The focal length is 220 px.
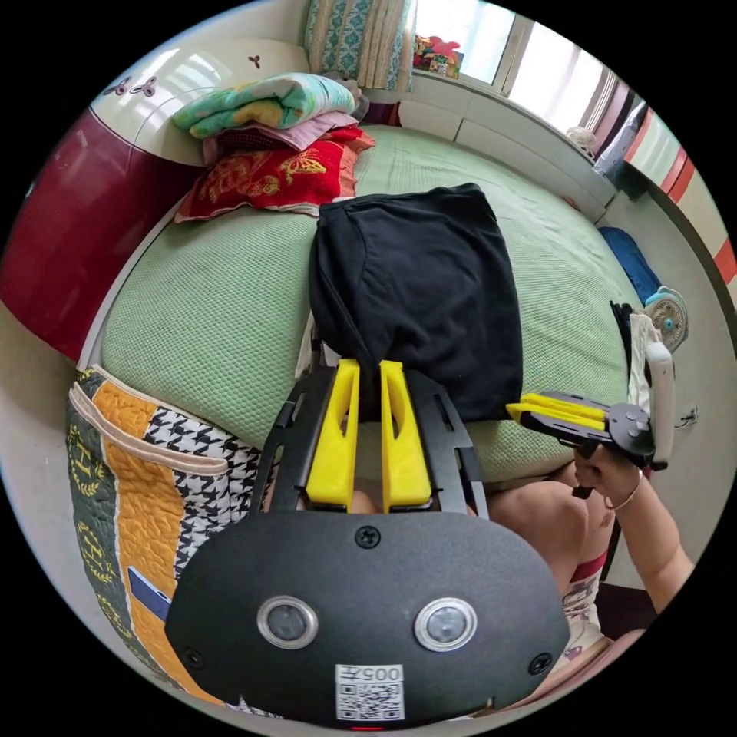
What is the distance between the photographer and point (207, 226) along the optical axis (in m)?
0.378

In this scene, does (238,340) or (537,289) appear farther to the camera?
(537,289)

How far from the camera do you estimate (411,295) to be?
28.5cm

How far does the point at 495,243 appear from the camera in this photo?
333 millimetres

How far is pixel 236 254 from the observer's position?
352 mm

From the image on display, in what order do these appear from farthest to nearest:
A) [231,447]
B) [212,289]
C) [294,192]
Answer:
[294,192] > [212,289] > [231,447]

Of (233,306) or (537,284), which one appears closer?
(233,306)

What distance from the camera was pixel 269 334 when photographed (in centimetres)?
30.6

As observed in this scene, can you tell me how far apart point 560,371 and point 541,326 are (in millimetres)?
109

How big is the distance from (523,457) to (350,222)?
0.531m

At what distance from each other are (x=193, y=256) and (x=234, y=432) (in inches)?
15.85

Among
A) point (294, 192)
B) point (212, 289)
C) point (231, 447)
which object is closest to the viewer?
point (231, 447)

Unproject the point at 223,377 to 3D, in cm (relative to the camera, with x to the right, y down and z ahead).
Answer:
(-22.0, 0.7, 27.3)

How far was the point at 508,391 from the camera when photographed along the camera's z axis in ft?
0.986

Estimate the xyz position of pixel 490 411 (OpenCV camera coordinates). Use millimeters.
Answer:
(180, 59, 297)

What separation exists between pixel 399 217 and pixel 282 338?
11.65 inches

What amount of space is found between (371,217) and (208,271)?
1.096 feet

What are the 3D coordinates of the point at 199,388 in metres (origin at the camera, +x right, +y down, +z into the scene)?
(-0.257, 0.023, 0.261)

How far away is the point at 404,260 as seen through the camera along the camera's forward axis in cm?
29.9

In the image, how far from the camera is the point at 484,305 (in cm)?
32.2

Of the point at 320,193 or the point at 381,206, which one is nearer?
the point at 381,206

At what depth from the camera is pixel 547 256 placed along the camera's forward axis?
49.9cm

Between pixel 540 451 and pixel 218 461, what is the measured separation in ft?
1.860
